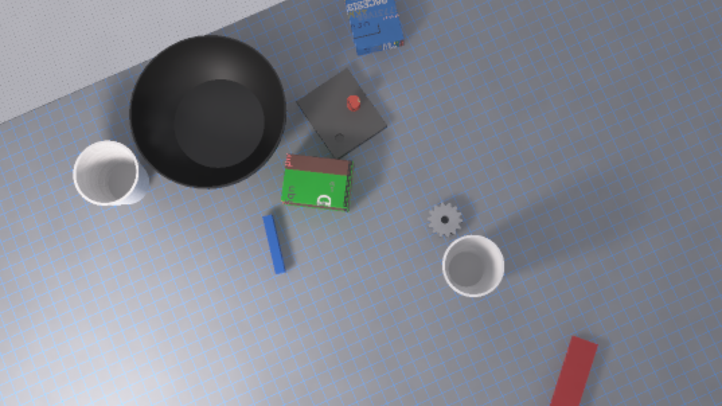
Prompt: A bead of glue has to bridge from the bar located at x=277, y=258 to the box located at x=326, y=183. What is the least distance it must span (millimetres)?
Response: 20 millimetres.

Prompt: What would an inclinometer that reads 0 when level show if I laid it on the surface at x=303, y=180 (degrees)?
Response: 0°.

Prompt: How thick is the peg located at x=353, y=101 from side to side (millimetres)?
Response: 17 millimetres.

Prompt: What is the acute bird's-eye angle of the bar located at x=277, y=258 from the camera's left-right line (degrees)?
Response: 76°.

